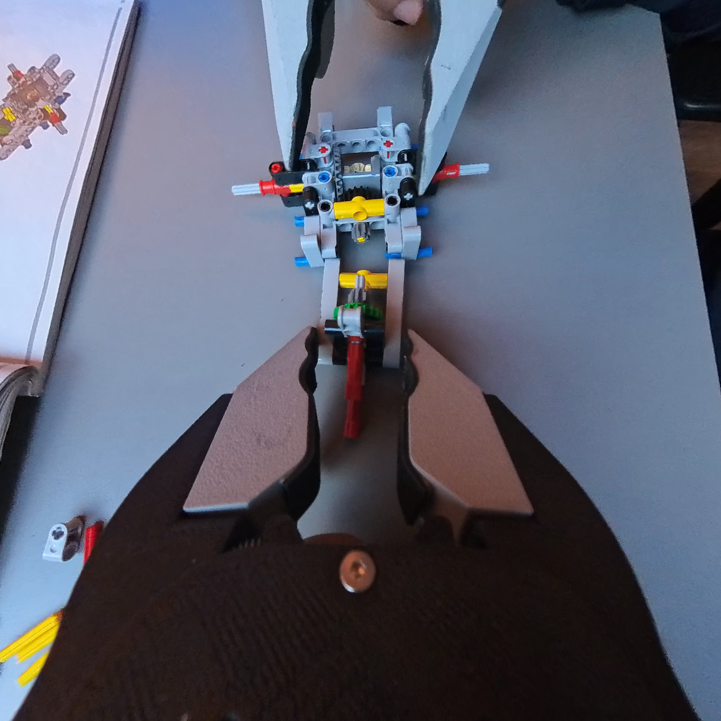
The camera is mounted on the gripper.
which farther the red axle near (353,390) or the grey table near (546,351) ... the grey table
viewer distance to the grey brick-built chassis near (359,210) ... 14.5 cm
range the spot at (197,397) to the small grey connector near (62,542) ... 7.5 cm
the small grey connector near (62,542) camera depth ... 12.5 cm
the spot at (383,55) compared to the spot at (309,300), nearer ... the spot at (309,300)
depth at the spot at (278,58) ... 12.4 cm
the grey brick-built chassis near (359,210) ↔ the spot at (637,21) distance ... 26.0 cm
